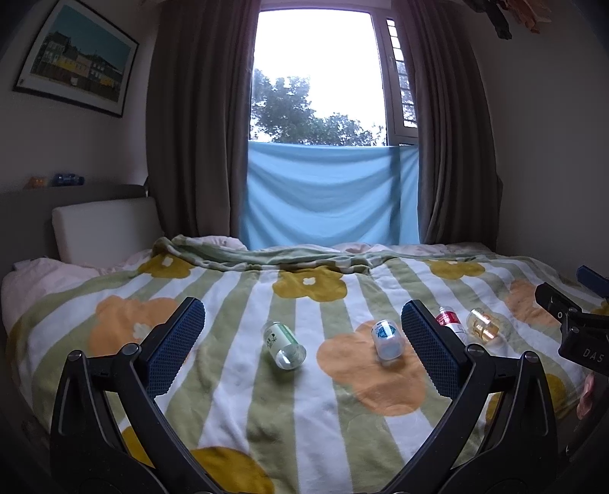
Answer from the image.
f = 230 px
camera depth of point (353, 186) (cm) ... 134
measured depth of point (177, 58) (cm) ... 96
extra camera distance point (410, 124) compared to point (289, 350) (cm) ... 89
